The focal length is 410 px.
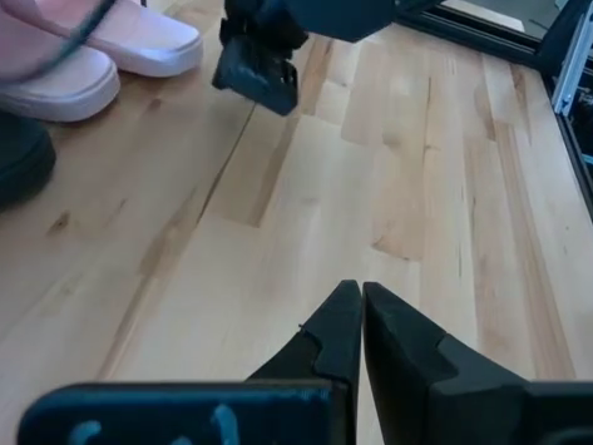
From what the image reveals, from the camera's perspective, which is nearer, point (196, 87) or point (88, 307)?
point (88, 307)

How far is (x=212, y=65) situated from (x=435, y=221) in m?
0.286

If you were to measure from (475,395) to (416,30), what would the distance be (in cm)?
67.0

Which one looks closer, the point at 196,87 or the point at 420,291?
the point at 420,291

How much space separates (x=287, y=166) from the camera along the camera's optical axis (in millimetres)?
372

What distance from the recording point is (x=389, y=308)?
0.280ft

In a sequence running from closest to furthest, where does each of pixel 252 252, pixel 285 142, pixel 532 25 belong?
pixel 252 252 < pixel 285 142 < pixel 532 25

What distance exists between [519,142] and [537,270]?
0.197 m

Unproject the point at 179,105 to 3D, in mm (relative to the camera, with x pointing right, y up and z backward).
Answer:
(-110, 111, -394)

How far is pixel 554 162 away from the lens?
1.526 ft

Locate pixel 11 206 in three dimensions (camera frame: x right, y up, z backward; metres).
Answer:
(-0.198, 0.011, -0.296)

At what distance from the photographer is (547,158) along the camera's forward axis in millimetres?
467

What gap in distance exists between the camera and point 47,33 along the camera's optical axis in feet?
1.239

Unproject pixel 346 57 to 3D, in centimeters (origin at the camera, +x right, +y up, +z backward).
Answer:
(6.5, 21.2, -51.8)

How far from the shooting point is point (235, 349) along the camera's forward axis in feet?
0.860

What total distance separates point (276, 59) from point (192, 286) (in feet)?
0.574

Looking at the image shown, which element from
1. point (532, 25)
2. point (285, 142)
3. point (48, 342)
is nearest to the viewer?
point (48, 342)

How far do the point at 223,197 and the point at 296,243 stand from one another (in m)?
0.072

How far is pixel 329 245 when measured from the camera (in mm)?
326

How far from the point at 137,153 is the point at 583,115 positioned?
2.225 feet

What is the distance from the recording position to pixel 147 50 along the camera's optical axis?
384 mm

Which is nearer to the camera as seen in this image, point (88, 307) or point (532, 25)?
point (88, 307)

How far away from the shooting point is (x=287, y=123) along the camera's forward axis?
0.411 metres
